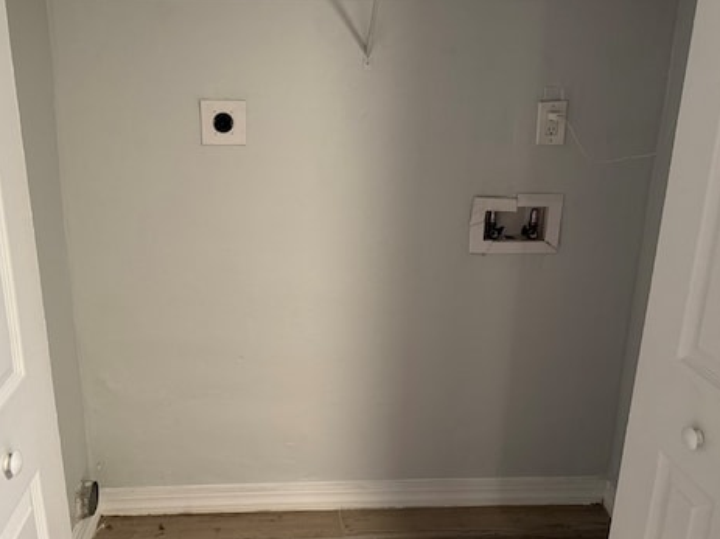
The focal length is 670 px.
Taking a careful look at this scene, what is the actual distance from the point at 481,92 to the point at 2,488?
151 cm

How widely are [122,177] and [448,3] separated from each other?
1.03m

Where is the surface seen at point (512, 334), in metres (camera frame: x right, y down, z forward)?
(0.48, 0.21, 2.17)

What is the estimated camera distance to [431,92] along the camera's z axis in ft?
6.14

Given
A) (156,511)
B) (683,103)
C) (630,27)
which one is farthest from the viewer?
(156,511)

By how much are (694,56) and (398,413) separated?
1446mm

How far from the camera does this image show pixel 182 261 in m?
1.96

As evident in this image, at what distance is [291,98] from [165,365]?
918mm

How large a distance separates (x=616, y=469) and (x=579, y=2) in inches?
59.4

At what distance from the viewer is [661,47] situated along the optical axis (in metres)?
1.92

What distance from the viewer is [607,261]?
2.12m

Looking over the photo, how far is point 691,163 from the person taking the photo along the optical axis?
112 cm

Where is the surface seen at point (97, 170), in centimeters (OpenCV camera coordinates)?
(-74, -28, 183)

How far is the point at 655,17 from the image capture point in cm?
189

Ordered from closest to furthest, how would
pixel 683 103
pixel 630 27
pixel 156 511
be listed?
pixel 683 103, pixel 630 27, pixel 156 511

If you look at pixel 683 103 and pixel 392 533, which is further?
pixel 392 533

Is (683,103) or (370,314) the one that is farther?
(370,314)

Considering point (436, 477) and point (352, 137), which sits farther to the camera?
point (436, 477)

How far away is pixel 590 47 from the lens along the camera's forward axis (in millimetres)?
1889

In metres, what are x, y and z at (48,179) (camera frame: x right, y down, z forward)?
(-0.84, -0.24, 1.73)

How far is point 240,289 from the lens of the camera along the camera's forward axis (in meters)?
2.01

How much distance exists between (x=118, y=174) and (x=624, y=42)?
1466mm

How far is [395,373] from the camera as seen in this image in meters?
2.17
